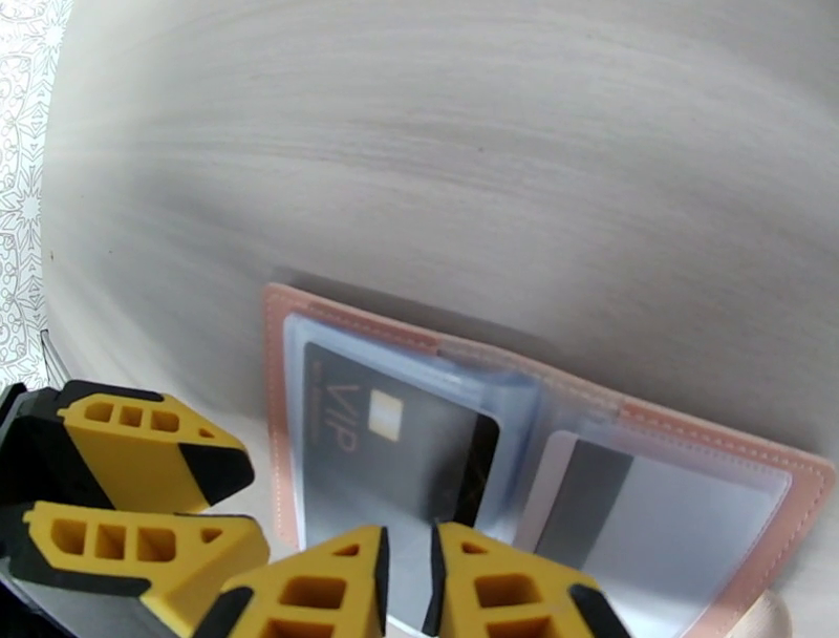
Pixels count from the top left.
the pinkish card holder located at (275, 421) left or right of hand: Left.
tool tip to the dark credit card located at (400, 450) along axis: 2 centimeters.
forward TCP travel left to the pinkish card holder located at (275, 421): 6 centimeters.
